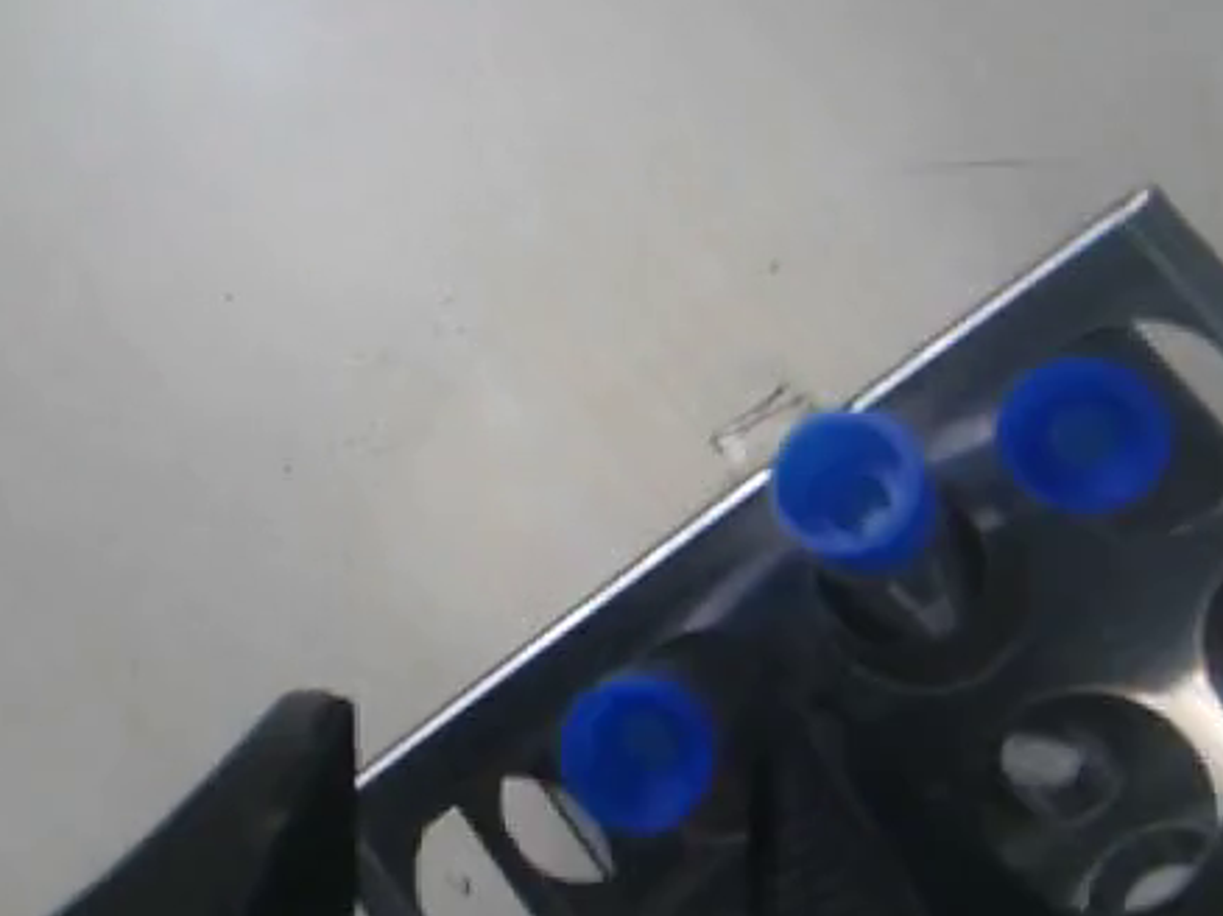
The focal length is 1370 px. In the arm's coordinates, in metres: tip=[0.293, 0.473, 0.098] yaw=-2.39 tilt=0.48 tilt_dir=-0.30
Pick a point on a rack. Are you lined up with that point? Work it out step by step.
Rack: at (1193, 300)
Going straight down, the gripper lands at: (599, 754)
Offset right in the image ≈ 0.056 m
Offset up in the image ≈ 0.045 m
Image right, in the arm's axes = (cos(yaw), sin(yaw)) = (cos(-2.39), sin(-2.39)) = (-0.731, -0.683)
Image up, in the arm's axes = (-sin(yaw), cos(yaw)) = (0.683, -0.731)
Move = offset right × image right + offset up × image up = 0.056 × (-0.731, -0.683) + 0.045 × (0.683, -0.731) = (-0.010, -0.071) m
New position = tip + move = (0.293, 0.473) + (-0.010, -0.071) = (0.283, 0.402) m
Distance to move = √((-0.010)² + (-0.071)²) = 0.072 m
Lined up (within 0.02 m)? 0.072 ≥ 0.02, so no
